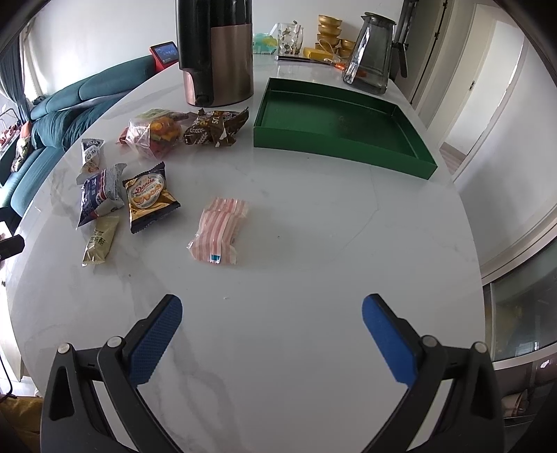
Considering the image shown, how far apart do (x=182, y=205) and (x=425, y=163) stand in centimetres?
35.9

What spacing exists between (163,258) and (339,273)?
0.180 metres

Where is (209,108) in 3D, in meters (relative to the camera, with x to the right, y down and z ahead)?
(-0.121, -0.238, 0.347)

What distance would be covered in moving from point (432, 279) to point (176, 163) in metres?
0.370

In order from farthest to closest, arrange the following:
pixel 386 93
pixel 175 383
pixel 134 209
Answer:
pixel 386 93 → pixel 134 209 → pixel 175 383

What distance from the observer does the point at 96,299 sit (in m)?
0.169

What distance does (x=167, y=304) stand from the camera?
0.310ft

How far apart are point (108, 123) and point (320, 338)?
0.579 m

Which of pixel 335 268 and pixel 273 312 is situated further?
pixel 335 268

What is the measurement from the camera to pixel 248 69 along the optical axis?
32.3cm

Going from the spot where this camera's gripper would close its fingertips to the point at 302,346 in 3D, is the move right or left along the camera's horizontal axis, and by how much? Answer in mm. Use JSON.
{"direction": "right", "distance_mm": 25}

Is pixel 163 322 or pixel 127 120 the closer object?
pixel 163 322

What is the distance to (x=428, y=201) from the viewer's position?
268 mm

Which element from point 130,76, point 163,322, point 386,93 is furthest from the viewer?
point 130,76

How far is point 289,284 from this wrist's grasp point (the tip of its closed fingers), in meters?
0.070

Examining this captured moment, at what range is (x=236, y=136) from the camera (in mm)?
301

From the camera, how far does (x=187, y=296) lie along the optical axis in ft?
0.605

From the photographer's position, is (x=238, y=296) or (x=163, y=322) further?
(x=238, y=296)

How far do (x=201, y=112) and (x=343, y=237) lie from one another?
0.922 ft

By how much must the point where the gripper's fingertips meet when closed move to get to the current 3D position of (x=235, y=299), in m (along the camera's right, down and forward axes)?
(-0.035, 0.023, 0.058)

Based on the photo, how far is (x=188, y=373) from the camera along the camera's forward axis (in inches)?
5.88

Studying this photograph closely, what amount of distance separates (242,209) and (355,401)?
0.740 feet

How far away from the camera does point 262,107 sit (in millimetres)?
309

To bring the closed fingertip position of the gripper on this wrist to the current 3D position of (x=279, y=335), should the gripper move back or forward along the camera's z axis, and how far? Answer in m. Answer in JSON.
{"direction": "forward", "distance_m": 0.044}

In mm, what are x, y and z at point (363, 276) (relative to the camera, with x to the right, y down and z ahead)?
(94, 44, 204)

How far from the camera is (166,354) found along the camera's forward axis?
155mm

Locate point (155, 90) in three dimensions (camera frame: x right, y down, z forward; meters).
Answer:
(-0.314, -0.384, 0.416)
